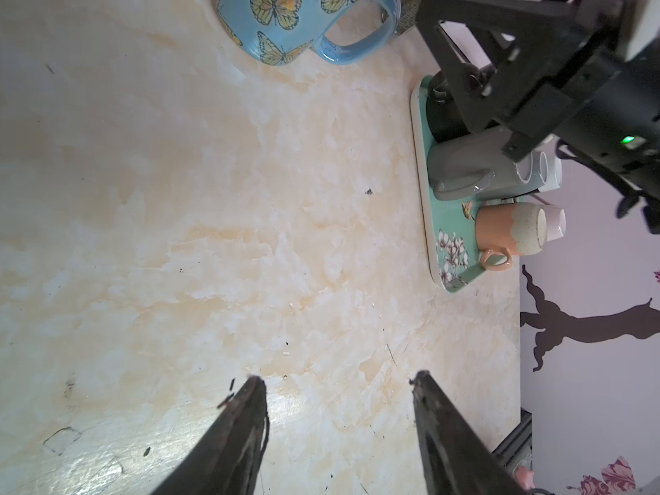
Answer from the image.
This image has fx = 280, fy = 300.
### Which sits in front relative to the camera, point (453, 380) or point (296, 146)?
point (296, 146)

### Which sits in front relative to the camera, point (17, 221) or point (642, 34)?
point (642, 34)

### Which sits in front relative to the camera, point (245, 63) or point (380, 97)?
point (245, 63)

### What is the distance between the camera and point (261, 135)? Give it in inches. Leave out the unit.
9.4

